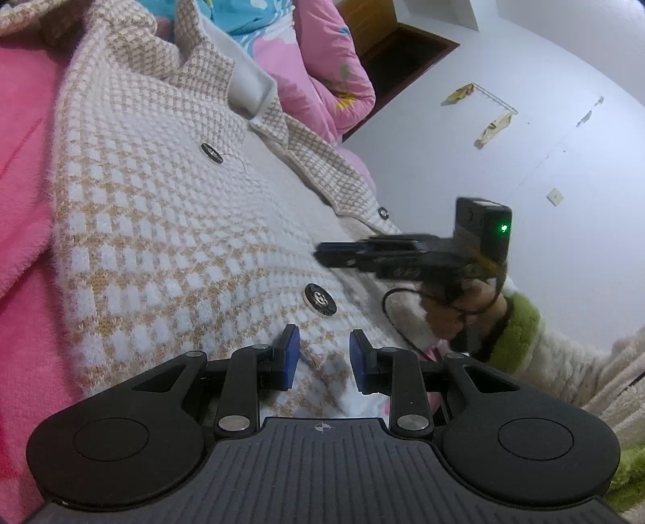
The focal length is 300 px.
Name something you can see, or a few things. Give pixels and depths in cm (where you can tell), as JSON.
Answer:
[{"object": "beige-and-white checked woollen coat", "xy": [161, 226], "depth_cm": 13.3}, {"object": "pink bed", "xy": [24, 169]}]

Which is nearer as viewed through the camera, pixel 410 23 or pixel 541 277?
pixel 541 277

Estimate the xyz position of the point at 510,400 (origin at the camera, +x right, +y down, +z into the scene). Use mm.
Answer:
(50, 36, 63)

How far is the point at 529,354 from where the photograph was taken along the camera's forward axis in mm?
285

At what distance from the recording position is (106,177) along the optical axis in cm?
11.2

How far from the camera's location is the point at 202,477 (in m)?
0.044

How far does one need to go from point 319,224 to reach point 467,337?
237 mm

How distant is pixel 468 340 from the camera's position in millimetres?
308

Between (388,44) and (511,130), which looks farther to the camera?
(388,44)

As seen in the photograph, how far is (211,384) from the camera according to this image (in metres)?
0.089

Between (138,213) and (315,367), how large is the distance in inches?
4.67

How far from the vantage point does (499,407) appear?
62 millimetres

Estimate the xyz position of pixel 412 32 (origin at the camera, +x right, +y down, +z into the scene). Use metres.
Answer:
(0.789, -2.113, 2.010)

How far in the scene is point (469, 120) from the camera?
160.4 cm

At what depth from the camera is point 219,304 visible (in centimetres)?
13.8

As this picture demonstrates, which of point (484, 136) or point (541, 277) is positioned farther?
point (484, 136)

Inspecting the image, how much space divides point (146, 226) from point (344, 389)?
0.133 m

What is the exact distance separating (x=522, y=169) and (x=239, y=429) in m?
1.834
